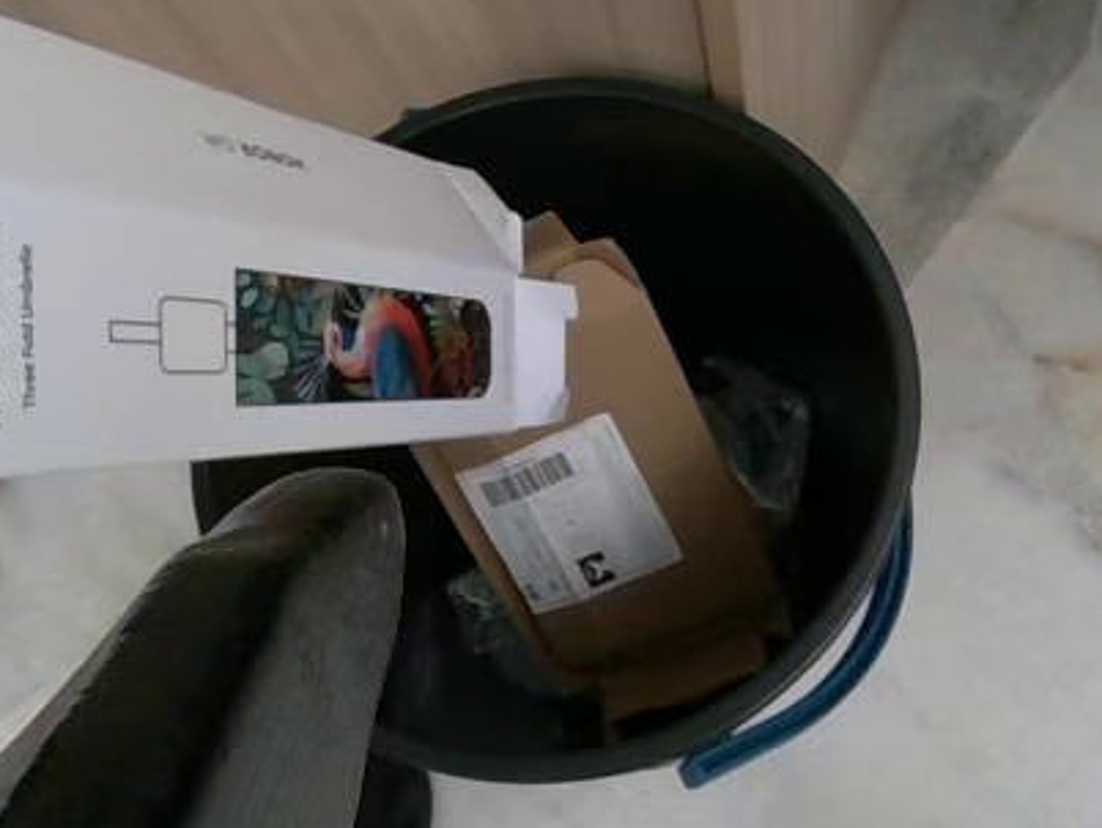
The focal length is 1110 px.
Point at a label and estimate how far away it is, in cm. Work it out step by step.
Position in the image: (566, 508)
Edges: (499, 551), (643, 479)
Apparent span = sqrt((643 - 499)^2 + (551 - 479)^2) = 161 px
True span ≈ 8.7 cm
Distance = focal length * true span / apparent span = 1110 * 8.7 / 161 = 60.0 cm
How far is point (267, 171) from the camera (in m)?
0.30
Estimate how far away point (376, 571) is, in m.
0.10
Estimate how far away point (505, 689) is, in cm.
60.5
